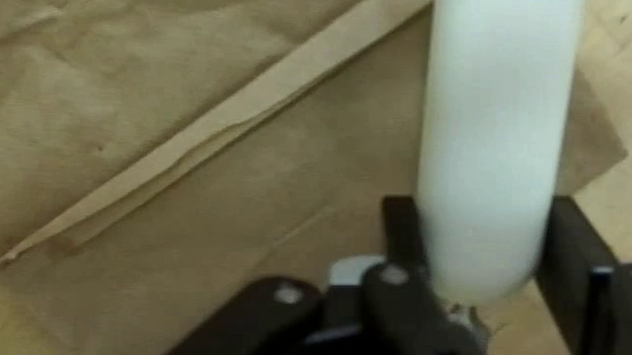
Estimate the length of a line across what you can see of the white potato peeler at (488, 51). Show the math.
Real size ≈ 2.9 cm
Endpoints: (429, 42), (574, 65)
Size in pixels = √((574 − 429)² + (65 − 42)²) = 147 px
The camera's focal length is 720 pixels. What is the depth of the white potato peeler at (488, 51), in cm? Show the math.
Distance = focal length × real size / size in pixels = 720 × 2.9 / 147 = 14.2 cm
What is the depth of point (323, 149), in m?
0.203
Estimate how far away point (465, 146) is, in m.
0.151
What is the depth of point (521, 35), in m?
0.140
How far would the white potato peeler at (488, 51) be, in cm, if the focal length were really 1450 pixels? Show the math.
Distance = focal length × real size / size in pixels = 1450 × 2.9 / 147 = 28.6 cm
